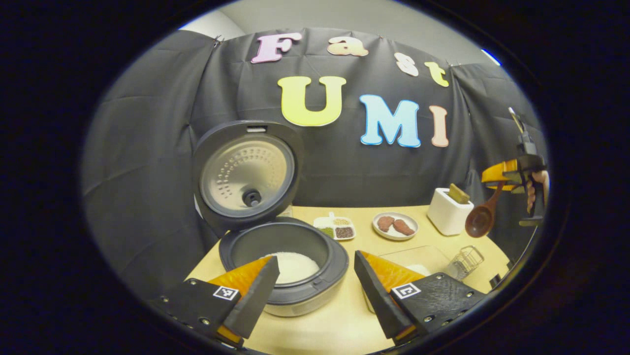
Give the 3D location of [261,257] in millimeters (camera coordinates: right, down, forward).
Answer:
(-144, 228, 357)

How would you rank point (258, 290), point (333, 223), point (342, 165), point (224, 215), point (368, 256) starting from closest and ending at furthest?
point (258, 290)
point (368, 256)
point (224, 215)
point (333, 223)
point (342, 165)

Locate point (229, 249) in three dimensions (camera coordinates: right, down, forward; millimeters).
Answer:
(-181, 161, 267)

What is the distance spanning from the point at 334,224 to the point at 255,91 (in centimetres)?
86.8

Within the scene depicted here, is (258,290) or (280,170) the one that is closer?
(258,290)

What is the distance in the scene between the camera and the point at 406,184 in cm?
85.0

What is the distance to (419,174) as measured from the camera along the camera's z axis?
830 mm

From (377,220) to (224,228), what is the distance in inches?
24.28

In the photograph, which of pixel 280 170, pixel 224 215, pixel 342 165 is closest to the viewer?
pixel 224 215

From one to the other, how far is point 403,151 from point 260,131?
812 mm

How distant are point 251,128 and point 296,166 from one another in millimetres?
153

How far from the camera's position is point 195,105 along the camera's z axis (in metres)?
0.645

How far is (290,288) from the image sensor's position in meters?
0.201

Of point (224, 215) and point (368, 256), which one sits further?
point (224, 215)

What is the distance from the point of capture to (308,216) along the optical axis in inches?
28.95

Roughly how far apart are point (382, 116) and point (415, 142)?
27.2 cm

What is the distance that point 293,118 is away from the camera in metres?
0.737

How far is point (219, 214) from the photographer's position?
28.5 cm

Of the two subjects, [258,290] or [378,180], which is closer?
[258,290]

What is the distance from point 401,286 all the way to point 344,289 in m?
0.357

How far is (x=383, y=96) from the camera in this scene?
0.694 meters

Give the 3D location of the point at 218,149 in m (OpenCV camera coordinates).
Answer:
(-0.160, -0.061, 0.220)

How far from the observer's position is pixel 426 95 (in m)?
0.667
